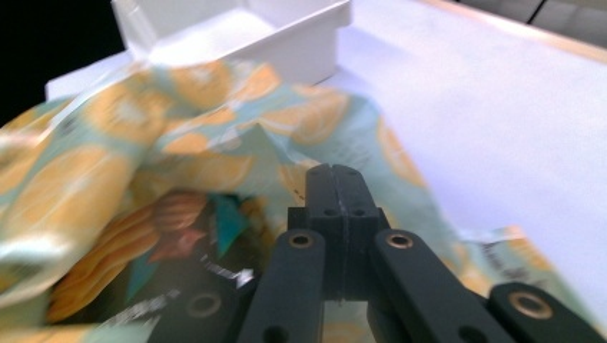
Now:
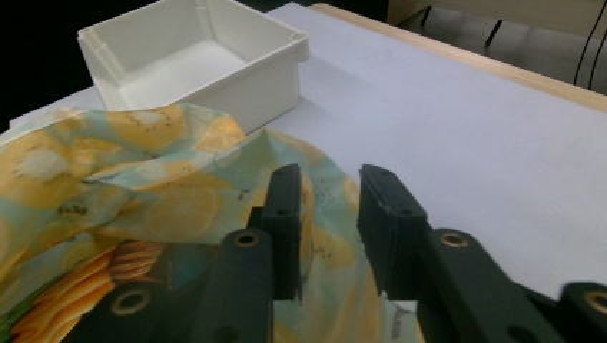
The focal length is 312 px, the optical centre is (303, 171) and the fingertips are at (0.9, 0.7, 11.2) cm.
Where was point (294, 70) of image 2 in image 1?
[333, 36]
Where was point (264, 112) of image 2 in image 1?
[300, 77]
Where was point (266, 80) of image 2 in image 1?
[306, 43]
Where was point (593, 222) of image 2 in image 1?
out of view
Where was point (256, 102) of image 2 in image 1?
[294, 66]
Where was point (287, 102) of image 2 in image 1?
[324, 68]
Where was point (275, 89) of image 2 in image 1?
[314, 53]
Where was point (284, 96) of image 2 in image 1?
[321, 62]
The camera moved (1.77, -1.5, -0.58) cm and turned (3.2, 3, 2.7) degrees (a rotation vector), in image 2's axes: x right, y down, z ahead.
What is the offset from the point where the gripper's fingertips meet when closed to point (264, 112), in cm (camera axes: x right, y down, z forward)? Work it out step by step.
Match in image 1: (300, 77)
Lens distortion: small
Without the rotation = (300, 77) rotated by (-3.2, -3, -2.7) degrees = (280, 96)
Shift in x = 280 - 264 = 16 px
Pixels from centre = 280 - 303 = -23 px
Depth = (focal length * move right - pixels from centre * move ahead) / shift = (312 * 1.77 - (-23) * (-0.58)) / 16 = (552.24 - 13.34) / 16 = 538.9 / 16 = 33.7 cm
Right of the camera = (x - centre x) * depth / focal length = (264 - 303) * 33.7 / 312 = -4.2 cm
Down from the camera = (y - centre y) * depth / focal length = (112 - 171) * 33.7 / 312 = -6.4 cm
From the fingertips = (right, down, depth) - fingertips = (-4.2, -6.4, 33.7) - (0.9, 0.7, 11.2) = (-5.1, -7.1, 22.5) cm
Between the fingers? no
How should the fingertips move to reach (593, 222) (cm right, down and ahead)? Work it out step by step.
Match in image 1: out of view, so can't triangulate
Estimated depth: about 22.0 cm
Right of the camera: about 20.6 cm
Down from the camera: about 3.6 cm
From the fingertips = (right, down, depth) - fingertips = (20.6, 3.6, 22.0) - (0.9, 0.7, 11.2) = (19.7, 2.9, 10.8) cm
Between the fingers? no
